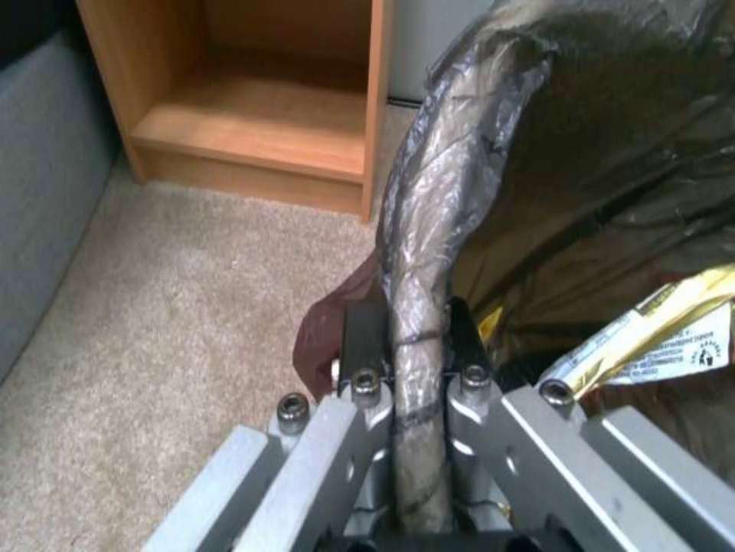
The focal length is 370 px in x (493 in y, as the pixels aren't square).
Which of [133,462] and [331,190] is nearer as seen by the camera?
[133,462]

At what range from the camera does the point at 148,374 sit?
427mm

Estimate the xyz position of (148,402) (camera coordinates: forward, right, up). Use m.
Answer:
(0.408, -0.239, -0.100)

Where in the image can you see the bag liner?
[612, 154]

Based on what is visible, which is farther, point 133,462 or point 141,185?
point 141,185

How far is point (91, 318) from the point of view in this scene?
456 millimetres

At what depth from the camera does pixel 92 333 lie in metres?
0.446

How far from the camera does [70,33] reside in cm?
48.4

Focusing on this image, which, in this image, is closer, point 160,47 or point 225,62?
point 160,47

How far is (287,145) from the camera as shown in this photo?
59.1cm

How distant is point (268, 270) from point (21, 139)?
11.46 inches

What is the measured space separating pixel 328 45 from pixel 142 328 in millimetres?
529

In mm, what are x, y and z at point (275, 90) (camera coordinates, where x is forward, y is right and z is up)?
(676, -166, 256)

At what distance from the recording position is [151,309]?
475 millimetres

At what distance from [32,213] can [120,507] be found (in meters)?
0.277

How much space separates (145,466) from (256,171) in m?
0.349

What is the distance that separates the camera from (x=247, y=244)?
0.553m

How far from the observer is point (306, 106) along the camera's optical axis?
2.154ft
